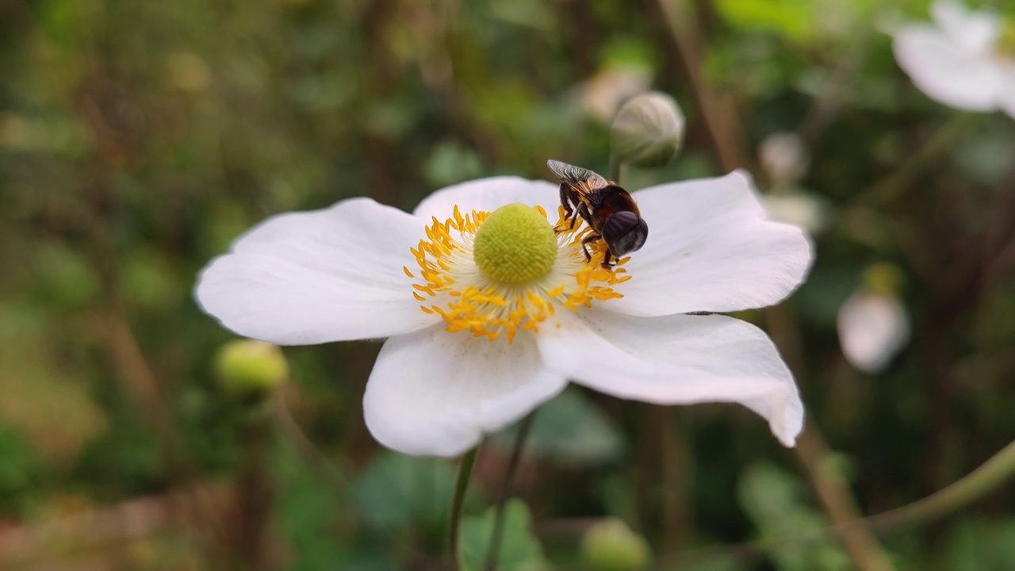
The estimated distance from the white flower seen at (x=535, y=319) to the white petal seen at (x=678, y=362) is 15 mm.
